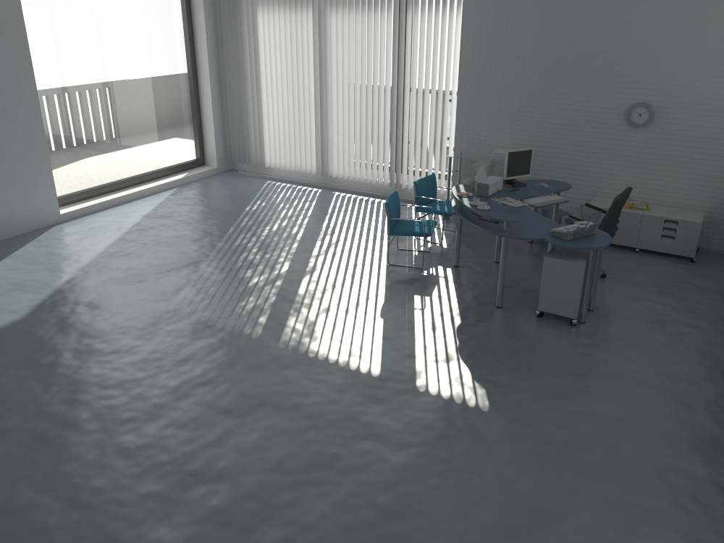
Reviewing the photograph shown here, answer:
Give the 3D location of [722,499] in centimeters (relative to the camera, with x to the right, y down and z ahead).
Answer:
(213, 134, 379)

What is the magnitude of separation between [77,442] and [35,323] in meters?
2.00

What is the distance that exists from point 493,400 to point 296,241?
378 cm

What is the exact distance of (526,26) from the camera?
7705 mm

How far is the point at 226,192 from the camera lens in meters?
9.76

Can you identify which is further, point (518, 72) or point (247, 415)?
point (518, 72)

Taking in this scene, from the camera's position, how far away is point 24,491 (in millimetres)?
3828

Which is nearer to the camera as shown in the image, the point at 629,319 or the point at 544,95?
the point at 629,319

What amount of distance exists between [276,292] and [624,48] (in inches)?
188

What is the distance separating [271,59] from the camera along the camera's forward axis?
9.79m

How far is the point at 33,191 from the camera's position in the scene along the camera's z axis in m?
8.01

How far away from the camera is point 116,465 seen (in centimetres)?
404

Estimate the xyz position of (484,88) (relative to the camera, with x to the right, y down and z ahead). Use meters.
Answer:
(1.57, -2.34, 8.22)

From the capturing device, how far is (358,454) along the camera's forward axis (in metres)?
4.15

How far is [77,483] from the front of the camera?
12.8 feet

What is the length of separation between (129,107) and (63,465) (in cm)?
665

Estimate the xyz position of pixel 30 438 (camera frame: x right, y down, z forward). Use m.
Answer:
(-2.21, 1.11, 4.29)

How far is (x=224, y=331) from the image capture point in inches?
224

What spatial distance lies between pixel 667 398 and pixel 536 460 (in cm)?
134

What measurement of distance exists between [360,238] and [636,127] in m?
3.50

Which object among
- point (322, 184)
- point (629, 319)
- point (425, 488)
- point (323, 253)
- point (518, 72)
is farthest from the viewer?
point (322, 184)

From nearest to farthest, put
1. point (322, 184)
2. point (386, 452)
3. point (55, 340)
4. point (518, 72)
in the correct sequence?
point (386, 452) → point (55, 340) → point (518, 72) → point (322, 184)
